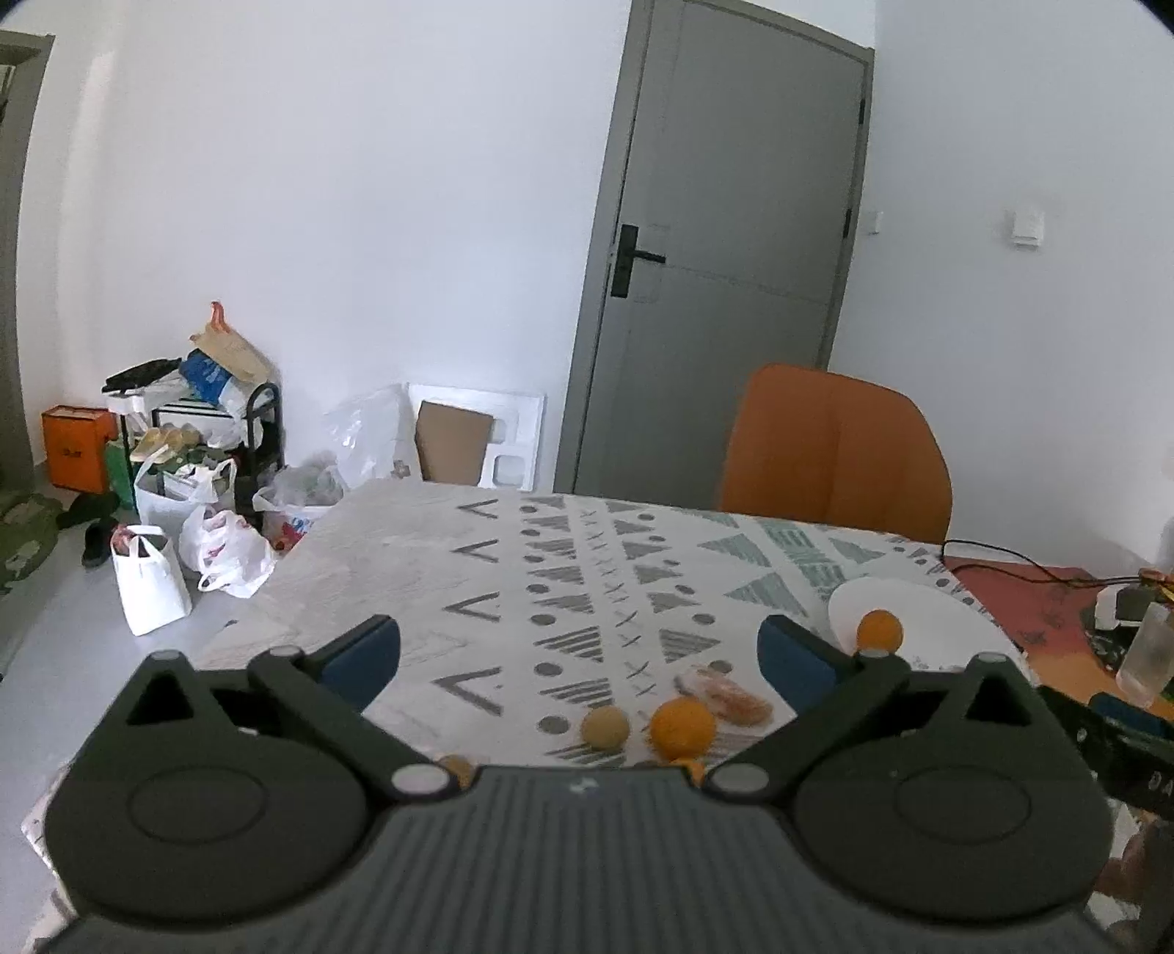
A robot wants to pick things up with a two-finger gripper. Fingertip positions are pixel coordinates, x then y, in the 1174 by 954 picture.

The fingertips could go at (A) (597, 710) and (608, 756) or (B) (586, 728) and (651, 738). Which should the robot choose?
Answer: A

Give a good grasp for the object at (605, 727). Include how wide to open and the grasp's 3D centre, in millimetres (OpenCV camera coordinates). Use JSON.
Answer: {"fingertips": [[600, 696], [630, 768]], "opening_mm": 59, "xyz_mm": [19, 140, 297]}

